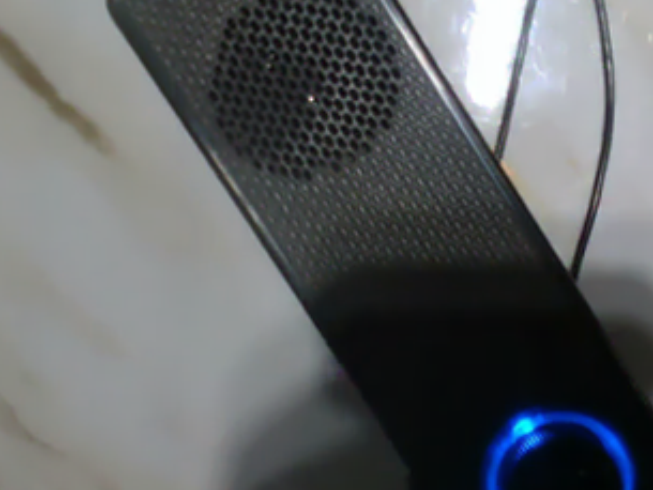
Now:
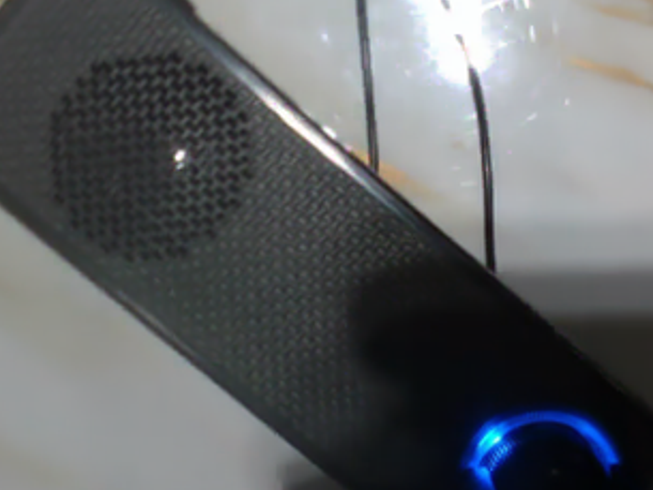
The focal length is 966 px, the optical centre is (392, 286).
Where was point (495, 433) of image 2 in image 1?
[527, 424]
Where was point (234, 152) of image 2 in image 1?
[378, 102]
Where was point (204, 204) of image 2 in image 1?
[338, 139]
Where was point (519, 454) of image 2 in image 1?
[543, 449]
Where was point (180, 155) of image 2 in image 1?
[331, 89]
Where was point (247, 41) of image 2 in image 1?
[407, 8]
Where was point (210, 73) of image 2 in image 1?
[378, 26]
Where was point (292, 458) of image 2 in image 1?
[326, 398]
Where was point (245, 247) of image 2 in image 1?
[362, 189]
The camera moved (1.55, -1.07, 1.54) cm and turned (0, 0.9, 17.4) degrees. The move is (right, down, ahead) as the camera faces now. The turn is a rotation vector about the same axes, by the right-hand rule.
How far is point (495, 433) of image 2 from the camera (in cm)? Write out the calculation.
In image 1: (527, 424)
Lens distortion: small
Corrected for the turn = (527, 424) rotated by (0, -0.9, -17.4) degrees = (547, 379)
Shift in y = 379 - 433 = -54 px
Pixels from centre = 379 - 286 = 93 px
Depth = (focal length · move down - pixels from centre · move ahead) / shift = (966 · (-1.07) - 93 · 1.54) / (-54) = (-1033.62 - 143.22) / (-54) = -1176.84 / (-54) = 21.8 cm
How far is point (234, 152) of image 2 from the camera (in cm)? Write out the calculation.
In image 1: (378, 102)
Lens distortion: small
Corrected for the turn = (378, 102) rotated by (0, -0.9, -17.4) degrees = (309, 117)
Shift in x = 309 - 234 = 75 px
Pixels from centre = 309 - 392 = -83 px
Depth = (focal length · move right - pixels from centre · move ahead) / shift = (966 · 1.55 - (-83) · 1.54) / 75 = (1497.3 - (-127.82)) / 75 = 1625.12 / 75 = 21.7 cm
